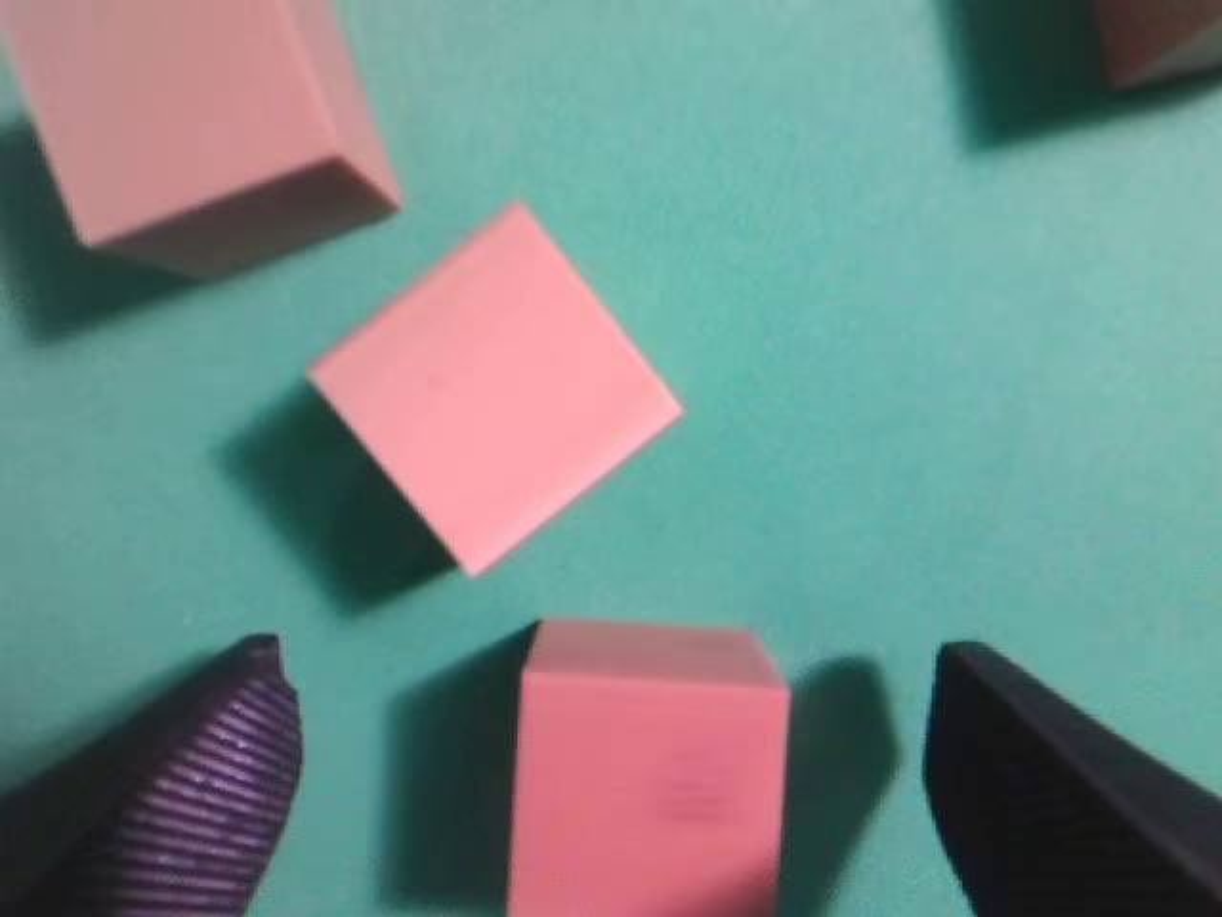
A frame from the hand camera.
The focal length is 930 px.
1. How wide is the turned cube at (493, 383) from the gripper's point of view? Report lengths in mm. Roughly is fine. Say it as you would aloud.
thirty millimetres
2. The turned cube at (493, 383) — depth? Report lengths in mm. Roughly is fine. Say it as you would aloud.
one hundred three millimetres
